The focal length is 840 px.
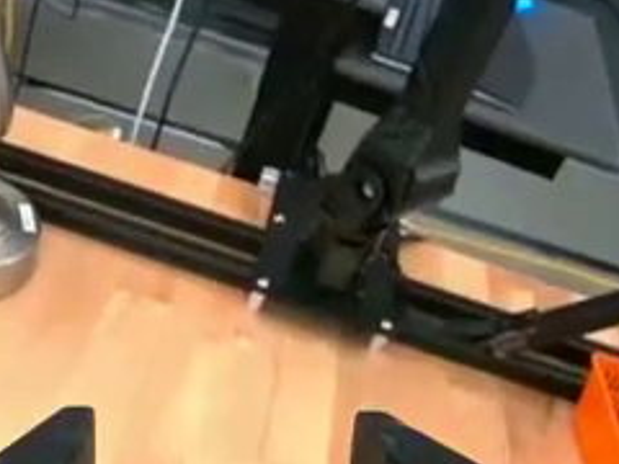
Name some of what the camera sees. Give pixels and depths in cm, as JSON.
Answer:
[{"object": "black frame rail", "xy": [202, 238], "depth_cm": 74.9}]

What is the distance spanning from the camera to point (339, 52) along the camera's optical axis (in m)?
1.08

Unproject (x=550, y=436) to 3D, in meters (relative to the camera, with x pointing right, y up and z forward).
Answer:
(0.190, -0.168, 0.714)

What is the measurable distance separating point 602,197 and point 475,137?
8.409ft

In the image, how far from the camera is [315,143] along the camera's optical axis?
1133mm

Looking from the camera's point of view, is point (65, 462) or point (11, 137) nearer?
point (65, 462)

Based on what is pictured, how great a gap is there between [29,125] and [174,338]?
1.048ft

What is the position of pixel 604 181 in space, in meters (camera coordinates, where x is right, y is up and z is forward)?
(1.144, 0.189, 3.647)

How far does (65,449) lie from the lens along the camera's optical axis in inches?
3.36

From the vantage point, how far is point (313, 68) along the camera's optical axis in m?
1.08

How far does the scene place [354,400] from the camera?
662 mm

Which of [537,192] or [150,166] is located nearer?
[150,166]

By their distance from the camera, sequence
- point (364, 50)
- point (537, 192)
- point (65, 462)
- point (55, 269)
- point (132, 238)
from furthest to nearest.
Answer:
1. point (537, 192)
2. point (364, 50)
3. point (132, 238)
4. point (55, 269)
5. point (65, 462)

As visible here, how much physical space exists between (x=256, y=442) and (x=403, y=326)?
20.4cm

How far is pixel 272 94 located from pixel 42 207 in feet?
1.55

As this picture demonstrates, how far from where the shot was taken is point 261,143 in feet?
3.72

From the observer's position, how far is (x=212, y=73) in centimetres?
323.0

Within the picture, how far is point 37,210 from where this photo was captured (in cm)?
70.6
